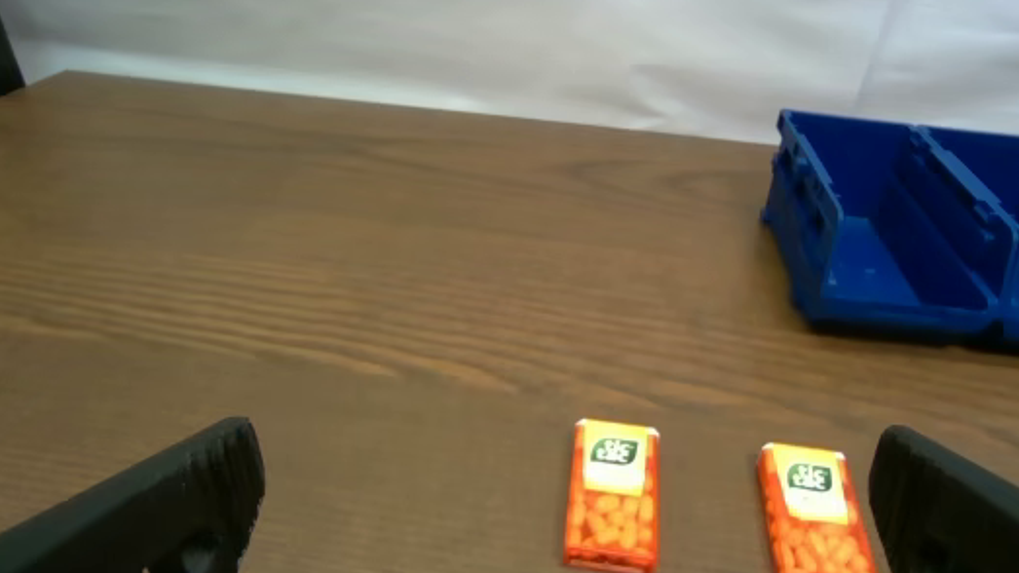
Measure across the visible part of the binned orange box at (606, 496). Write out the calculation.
Real size ~ 3.7 cm
Endpoints: (569, 493), (658, 501)
Size in the image = sqrt((658 - 569)**2 + (501 - 493)**2) = 89 px
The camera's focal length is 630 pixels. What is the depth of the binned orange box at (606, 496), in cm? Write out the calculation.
Distance = focal length * real size / size in the image = 630 * 3.7 / 89 = 26.2 cm
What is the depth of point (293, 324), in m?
0.350
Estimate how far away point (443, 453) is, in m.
0.286
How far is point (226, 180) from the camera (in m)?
0.478
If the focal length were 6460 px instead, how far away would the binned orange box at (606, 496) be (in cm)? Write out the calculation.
Distance = focal length * real size / size in the image = 6460 * 3.7 / 89 = 268.6 cm
